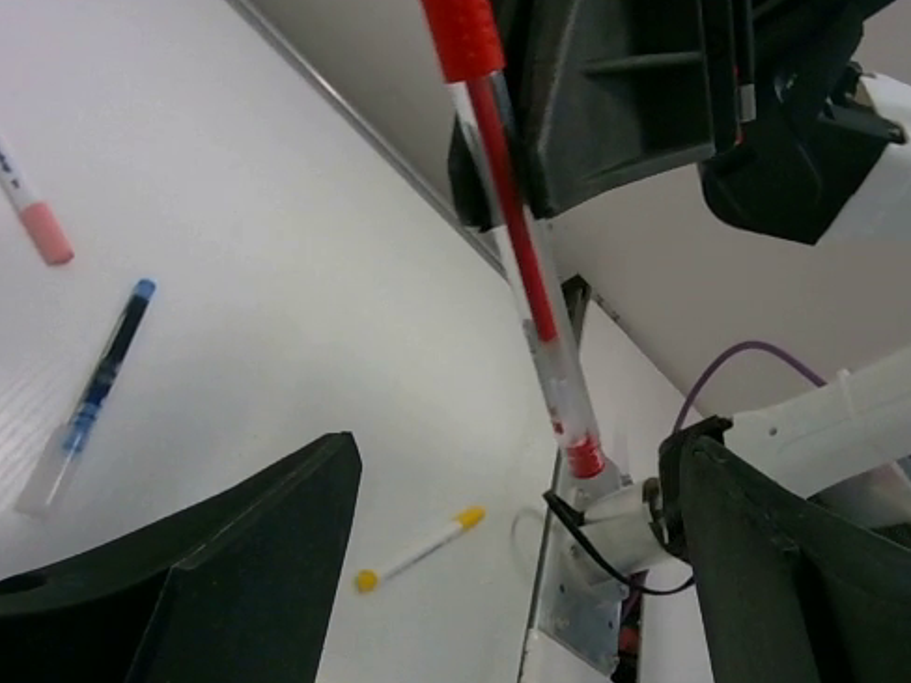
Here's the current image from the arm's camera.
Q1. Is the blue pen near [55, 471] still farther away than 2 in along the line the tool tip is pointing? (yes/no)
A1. Yes.

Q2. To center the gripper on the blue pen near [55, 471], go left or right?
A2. Left.

